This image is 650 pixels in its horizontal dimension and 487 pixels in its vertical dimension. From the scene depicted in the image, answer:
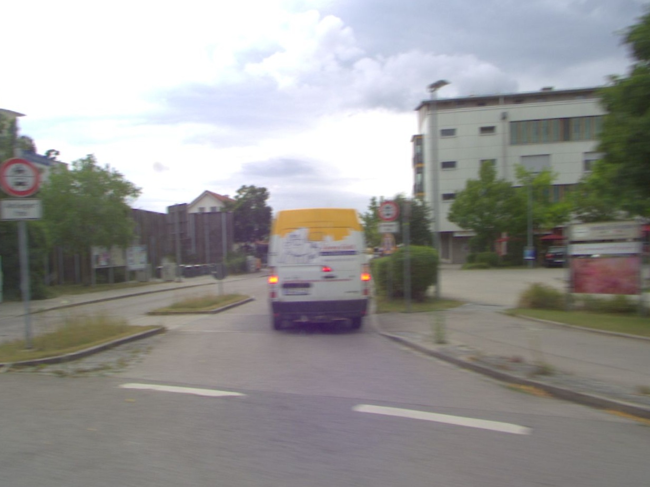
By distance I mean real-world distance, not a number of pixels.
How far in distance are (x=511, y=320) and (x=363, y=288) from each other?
3.10 meters

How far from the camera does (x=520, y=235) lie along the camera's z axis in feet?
130

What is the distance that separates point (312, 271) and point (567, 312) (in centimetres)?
579

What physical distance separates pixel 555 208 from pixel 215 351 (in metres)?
36.7

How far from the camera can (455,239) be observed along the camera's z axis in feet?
166

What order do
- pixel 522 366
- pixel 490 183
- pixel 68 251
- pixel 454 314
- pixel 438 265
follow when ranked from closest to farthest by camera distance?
pixel 522 366 → pixel 454 314 → pixel 438 265 → pixel 68 251 → pixel 490 183

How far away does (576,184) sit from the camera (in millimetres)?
47479

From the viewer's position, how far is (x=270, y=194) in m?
48.3

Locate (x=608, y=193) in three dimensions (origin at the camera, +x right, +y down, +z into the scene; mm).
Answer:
(11204, -1866, 21546)

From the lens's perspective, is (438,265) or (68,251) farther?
(68,251)

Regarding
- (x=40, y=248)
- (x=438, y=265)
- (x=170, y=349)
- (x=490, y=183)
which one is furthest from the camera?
(x=490, y=183)

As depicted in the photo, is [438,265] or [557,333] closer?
[557,333]

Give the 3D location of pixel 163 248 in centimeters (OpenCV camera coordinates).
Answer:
(-1429, 46, 4477)

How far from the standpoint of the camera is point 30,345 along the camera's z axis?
7448 mm

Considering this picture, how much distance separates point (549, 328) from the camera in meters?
9.44

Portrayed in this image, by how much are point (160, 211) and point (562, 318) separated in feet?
129

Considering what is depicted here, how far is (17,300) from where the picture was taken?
58.3 feet

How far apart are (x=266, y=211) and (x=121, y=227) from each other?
23.1 meters

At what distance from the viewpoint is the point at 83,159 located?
26199 mm

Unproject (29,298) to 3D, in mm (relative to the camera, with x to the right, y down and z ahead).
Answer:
(-10968, 1938, 18305)

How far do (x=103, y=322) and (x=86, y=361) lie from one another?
2.54 m

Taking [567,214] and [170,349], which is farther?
[567,214]

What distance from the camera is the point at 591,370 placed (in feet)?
20.4
